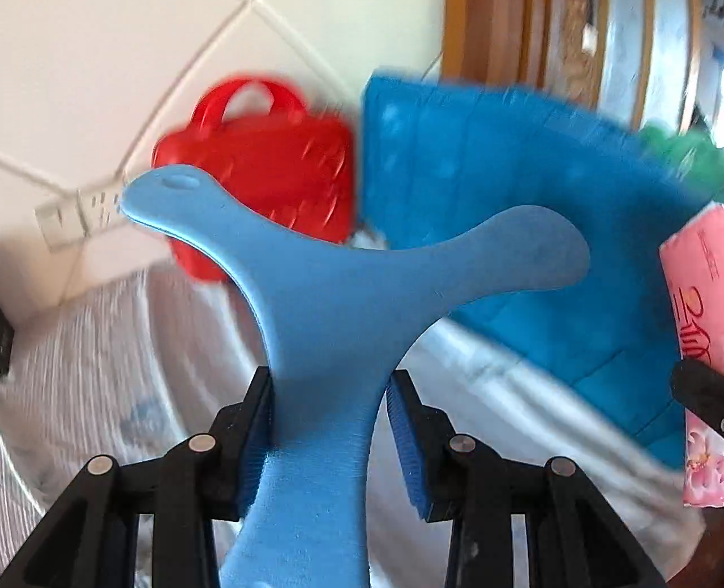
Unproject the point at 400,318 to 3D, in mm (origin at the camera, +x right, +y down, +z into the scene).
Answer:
(13, 8, 118)

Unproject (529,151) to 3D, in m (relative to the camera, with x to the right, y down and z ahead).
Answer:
(0.140, -0.114, 0.244)

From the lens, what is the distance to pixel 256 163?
0.410 metres

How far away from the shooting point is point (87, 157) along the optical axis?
365 mm

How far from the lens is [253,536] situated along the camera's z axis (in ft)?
0.260

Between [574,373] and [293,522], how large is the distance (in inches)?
12.40

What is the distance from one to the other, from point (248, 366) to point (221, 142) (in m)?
0.277

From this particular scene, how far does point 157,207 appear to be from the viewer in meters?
0.138

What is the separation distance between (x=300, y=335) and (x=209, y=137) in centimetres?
37.3

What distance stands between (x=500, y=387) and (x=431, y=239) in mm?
191

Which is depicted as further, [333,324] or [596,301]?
[596,301]

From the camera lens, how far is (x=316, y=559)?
76 millimetres

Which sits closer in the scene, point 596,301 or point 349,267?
point 349,267

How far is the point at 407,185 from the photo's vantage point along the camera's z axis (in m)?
0.364

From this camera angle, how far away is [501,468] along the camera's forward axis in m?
0.067

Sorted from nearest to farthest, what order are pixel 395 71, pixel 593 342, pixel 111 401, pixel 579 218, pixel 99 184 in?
pixel 579 218
pixel 593 342
pixel 111 401
pixel 99 184
pixel 395 71

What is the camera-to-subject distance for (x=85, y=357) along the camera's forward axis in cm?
35.9

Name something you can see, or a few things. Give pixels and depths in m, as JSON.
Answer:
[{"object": "striped tablecloth", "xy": [75, 359], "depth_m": 0.353}, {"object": "blue storage bin", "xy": [618, 283], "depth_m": 0.226}, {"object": "flat blue three-armed boomerang toy", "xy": [346, 296], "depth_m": 0.118}, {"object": "wall socket", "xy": [81, 211], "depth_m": 0.394}, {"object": "red toy case", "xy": [268, 167], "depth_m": 0.423}]
